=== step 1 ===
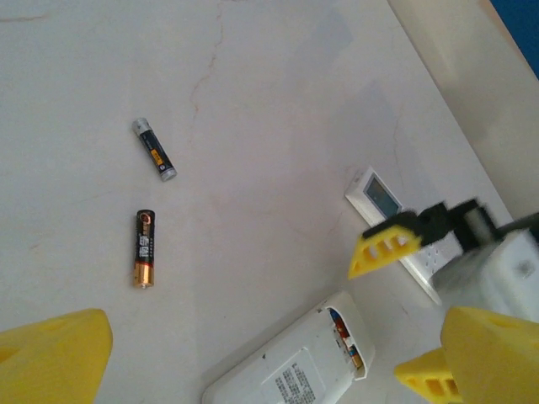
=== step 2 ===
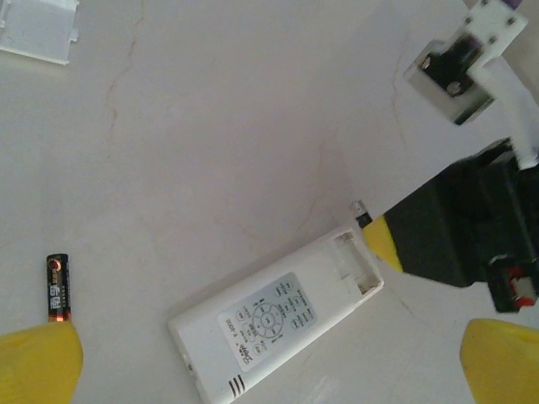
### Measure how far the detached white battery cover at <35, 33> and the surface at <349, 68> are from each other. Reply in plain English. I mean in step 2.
Just about 27.0cm.

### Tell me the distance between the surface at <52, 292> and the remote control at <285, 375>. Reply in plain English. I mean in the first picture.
My estimate is 12.9cm.

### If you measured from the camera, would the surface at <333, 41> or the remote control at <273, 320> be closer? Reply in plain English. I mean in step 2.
The remote control at <273, 320> is in front.

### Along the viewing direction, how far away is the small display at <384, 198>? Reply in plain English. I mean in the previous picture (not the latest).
Looks like 32.9cm.

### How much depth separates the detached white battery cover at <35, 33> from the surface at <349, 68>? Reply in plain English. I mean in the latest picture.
The gap is 13.8cm.

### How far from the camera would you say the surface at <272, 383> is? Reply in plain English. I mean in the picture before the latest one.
Looks like 18.1cm.

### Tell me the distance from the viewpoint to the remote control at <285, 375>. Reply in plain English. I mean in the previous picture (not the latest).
Depth: 18.8cm.

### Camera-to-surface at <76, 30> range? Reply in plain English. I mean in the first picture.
The surface at <76, 30> sits about 21.5cm away.

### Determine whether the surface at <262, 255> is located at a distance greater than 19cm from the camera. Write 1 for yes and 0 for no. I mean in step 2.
1

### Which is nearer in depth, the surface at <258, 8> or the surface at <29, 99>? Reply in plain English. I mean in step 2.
I'd say the surface at <29, 99>.

